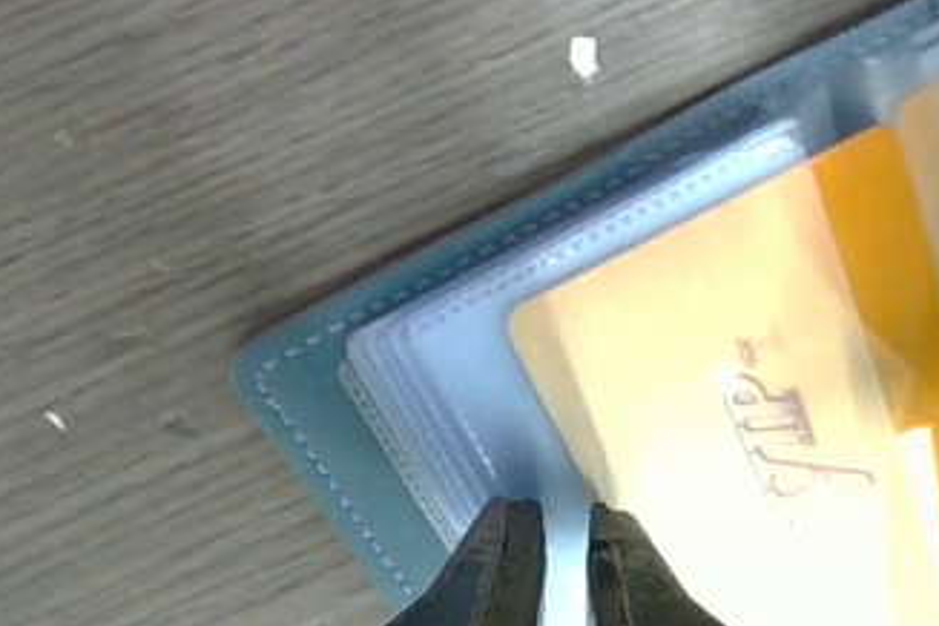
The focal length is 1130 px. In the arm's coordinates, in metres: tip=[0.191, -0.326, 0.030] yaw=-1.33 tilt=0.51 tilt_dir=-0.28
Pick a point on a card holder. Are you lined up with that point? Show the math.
Card holder: at (320, 403)
Where the gripper would land: (532, 471)
Gap right in the picture ≈ -0.029 m
Gap up in the picture ≈ 0.015 m
Picture right, in the arm's axes = (cos(yaw), sin(yaw)) = (cos(-1.33), sin(-1.33)) = (0.238, -0.971)
Picture up, in the arm's axes = (-sin(yaw), cos(yaw)) = (0.971, 0.238)
Move = gap right · picture right + gap up · picture up = -0.029 · (0.238, -0.971) + 0.015 · (0.971, 0.238) = (0.008, 0.032) m
Target = tip + move = (0.191, -0.326) + (0.008, 0.032) = (0.199, -0.294) m
Distance to move = √(0.008² + 0.032²) = 0.033 m
Lined up (within 0.02 m)? 0.033 ≥ 0.02, so no
